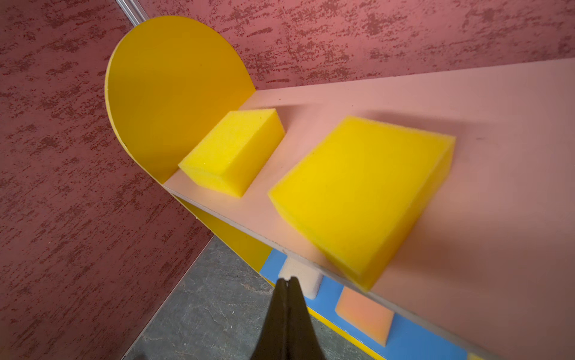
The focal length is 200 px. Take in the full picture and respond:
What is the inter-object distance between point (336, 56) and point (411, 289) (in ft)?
1.06

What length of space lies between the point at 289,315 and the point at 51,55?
66.8 centimetres

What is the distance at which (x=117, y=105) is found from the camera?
206 millimetres

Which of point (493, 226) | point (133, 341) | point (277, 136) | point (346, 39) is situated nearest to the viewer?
point (493, 226)

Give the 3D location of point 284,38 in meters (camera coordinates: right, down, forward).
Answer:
(0.002, -0.221, 0.350)

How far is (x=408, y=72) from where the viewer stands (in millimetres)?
285

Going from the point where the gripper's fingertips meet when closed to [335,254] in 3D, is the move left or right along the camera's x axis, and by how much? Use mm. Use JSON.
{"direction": "right", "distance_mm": 25}

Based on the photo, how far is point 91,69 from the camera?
0.47m

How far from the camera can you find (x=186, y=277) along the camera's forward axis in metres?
0.67

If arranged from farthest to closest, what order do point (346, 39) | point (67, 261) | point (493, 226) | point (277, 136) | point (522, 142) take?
point (67, 261)
point (346, 39)
point (277, 136)
point (522, 142)
point (493, 226)

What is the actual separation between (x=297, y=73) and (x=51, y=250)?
0.67 meters

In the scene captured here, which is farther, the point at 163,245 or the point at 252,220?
the point at 163,245

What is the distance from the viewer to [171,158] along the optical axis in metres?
0.25

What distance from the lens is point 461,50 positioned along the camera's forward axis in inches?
9.46

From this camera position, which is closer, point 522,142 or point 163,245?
point 522,142

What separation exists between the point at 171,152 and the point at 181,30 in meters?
0.14

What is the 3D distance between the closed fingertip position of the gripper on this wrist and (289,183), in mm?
59

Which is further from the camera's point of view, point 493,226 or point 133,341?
point 133,341

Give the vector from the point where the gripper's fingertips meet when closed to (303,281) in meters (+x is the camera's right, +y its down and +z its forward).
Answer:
(0.035, 0.121, 0.255)

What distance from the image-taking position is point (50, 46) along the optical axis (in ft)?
1.39

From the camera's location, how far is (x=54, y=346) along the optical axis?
0.49 m

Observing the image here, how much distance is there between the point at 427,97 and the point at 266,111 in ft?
0.47

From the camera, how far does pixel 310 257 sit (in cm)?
12.1

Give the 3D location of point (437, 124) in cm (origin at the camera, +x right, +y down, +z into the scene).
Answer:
(11.5, -3.5, 15.1)

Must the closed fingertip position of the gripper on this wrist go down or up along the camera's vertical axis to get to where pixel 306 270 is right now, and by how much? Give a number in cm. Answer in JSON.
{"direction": "down", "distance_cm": 10.8}

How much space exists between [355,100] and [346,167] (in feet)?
0.39

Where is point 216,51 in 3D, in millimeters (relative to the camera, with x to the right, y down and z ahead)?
(-92, -159, 277)
